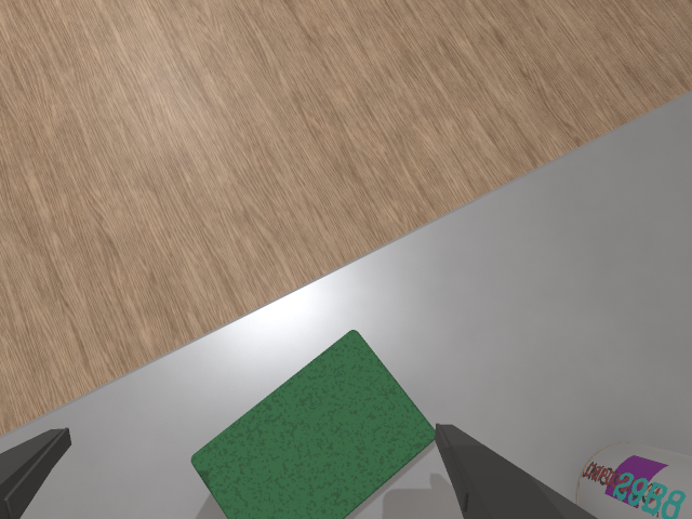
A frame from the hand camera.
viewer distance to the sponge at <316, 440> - 22.1 cm
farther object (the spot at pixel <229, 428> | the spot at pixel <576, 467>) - the spot at pixel <576, 467>
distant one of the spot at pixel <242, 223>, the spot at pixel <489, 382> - the spot at pixel <242, 223>
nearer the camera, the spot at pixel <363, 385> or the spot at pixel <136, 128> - the spot at pixel <363, 385>
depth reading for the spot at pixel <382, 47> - 103.0 cm
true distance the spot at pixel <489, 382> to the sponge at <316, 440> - 11.4 cm
